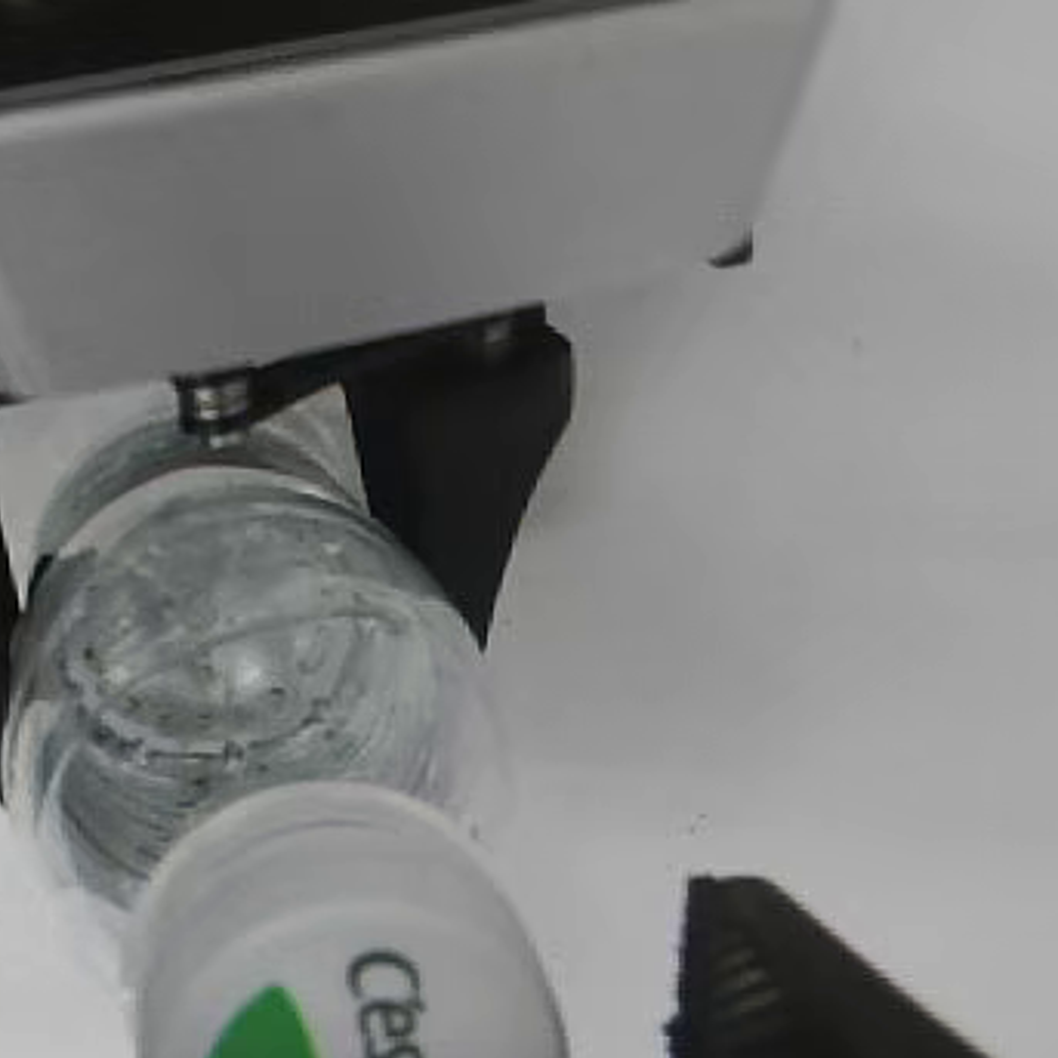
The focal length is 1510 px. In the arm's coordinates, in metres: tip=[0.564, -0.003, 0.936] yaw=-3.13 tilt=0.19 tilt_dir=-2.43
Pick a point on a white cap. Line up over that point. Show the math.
White cap: pixel (334, 973)
Spot straight below the gripper: (338, 1001)
Offset right in the picture ≈ -0.003 m
Offset up in the picture ≈ 0.010 m
Picture right, in the arm's axes = (cos(yaw), sin(yaw)) = (cos(-3.13), sin(-3.13)) = (-1.000, -0.012)
Picture up, in the arm's axes = (-sin(yaw), cos(yaw)) = (0.012, -1.000)
Move = offset right × picture right + offset up × picture up = -0.003 × (-1.000, -0.012) + 0.010 × (0.012, -1.000) = (0.003, -0.010) m
Target = tip + move = (0.564, -0.003) + (0.003, -0.010) = (0.567, -0.013) m
Length of the move = √(0.003² + (-0.010)²) = 0.010 m
Lined up already (within 0.02 m)? 0.010 < 0.02, so yes
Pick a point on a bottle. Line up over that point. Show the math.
Bottle: pixel (254, 763)
Spot straight below the gripper: (338, 1001)
Offset right in the picture ≈ -0.003 m
Offset up in the picture ≈ 0.009 m
Picture right, in the arm's axes = (cos(yaw), sin(yaw)) = (cos(-3.13), sin(-3.13)) = (-1.000, -0.012)
Picture up, in the arm's axes = (-sin(yaw), cos(yaw)) = (0.012, -1.000)
Move = offset right × picture right + offset up × picture up = -0.003 × (-1.000, -0.012) + 0.009 × (0.012, -1.000) = (0.003, -0.009) m
Target = tip + move = (0.564, -0.003) + (0.003, -0.009) = (0.567, -0.012) m
Length of the move = √(0.003² + (-0.009)²) = 0.009 m
Lined up already (within 0.02 m)? 0.009 < 0.02, so yes
